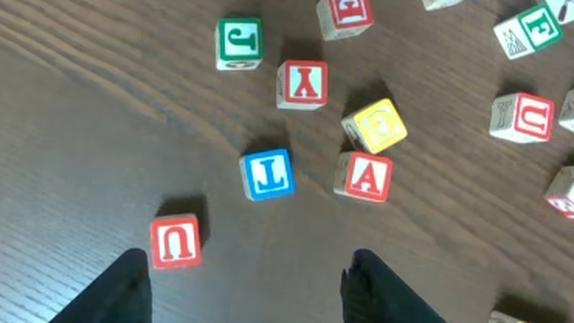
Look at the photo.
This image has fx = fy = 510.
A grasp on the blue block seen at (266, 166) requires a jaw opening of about 32 mm.
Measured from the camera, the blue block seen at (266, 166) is 338 mm away.
